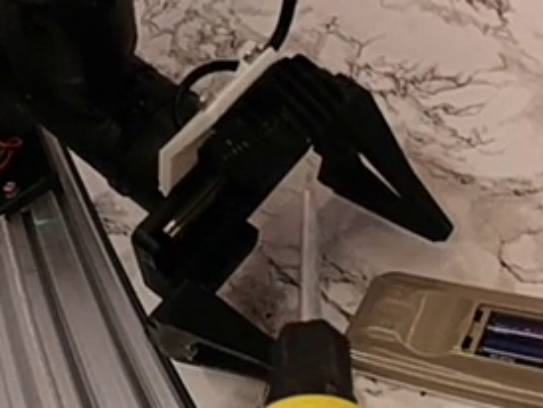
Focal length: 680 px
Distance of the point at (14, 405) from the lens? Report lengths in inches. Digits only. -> 14
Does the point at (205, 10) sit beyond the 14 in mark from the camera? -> Yes
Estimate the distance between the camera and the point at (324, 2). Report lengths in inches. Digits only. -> 21
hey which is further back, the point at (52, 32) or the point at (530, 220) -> point at (530, 220)
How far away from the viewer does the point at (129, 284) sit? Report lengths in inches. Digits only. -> 15
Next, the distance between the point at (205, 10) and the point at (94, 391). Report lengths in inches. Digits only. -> 15
